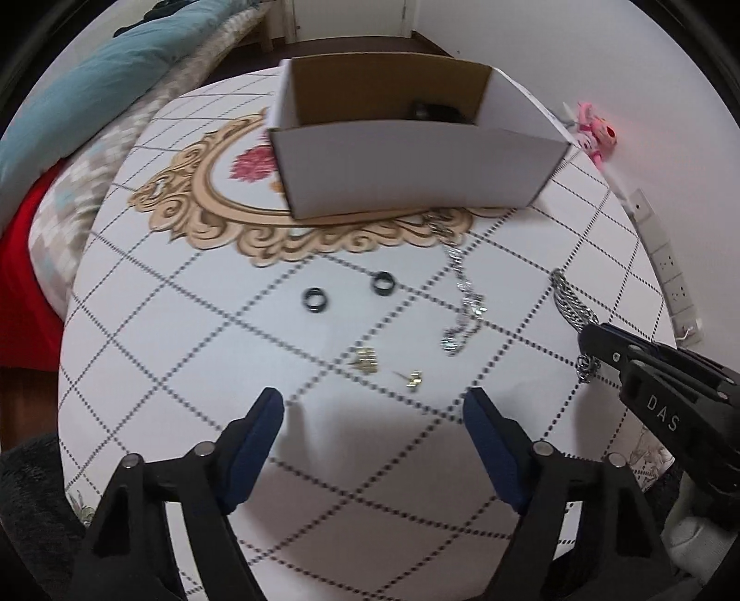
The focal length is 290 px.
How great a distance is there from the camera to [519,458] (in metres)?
0.068

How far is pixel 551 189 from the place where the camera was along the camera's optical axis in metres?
0.199

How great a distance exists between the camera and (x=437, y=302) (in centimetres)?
15.5

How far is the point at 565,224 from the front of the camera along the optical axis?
0.610ft

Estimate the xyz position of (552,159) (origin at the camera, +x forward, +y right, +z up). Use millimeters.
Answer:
(135, 115, 99)

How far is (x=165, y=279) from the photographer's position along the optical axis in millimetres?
152

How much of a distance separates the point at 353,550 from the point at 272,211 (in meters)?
0.208

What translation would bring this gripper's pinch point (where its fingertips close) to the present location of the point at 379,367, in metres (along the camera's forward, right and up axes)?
(0.011, 0.004, 0.008)

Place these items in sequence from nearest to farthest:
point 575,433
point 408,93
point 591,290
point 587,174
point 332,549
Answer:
point 332,549 → point 575,433 → point 591,290 → point 408,93 → point 587,174

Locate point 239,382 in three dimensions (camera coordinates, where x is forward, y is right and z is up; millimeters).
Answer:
(135, -70, -36)

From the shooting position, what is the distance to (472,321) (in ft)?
0.501

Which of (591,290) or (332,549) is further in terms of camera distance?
(591,290)

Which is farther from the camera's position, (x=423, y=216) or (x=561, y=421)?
(x=423, y=216)

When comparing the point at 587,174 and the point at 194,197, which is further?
the point at 587,174

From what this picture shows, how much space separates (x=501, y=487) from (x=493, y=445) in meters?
0.016

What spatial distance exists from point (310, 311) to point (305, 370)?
0.103 ft

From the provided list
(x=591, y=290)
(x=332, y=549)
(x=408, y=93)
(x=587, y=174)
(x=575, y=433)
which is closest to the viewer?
(x=332, y=549)

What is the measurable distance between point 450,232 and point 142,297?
0.212m

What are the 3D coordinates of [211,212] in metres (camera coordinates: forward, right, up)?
(0.171, -0.116, 0.073)

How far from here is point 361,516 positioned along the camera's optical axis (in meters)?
0.115

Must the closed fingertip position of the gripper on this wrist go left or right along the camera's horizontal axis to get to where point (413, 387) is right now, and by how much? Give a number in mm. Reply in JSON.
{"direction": "right", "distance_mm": 21}

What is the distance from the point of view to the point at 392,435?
131 mm

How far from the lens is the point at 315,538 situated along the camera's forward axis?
4.30 inches

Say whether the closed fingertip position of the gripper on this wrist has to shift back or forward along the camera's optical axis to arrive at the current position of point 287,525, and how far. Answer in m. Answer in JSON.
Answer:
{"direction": "back", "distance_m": 0.020}

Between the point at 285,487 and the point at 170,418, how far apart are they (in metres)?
0.076

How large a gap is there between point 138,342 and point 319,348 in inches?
4.87

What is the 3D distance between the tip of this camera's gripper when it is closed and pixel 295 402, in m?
0.039
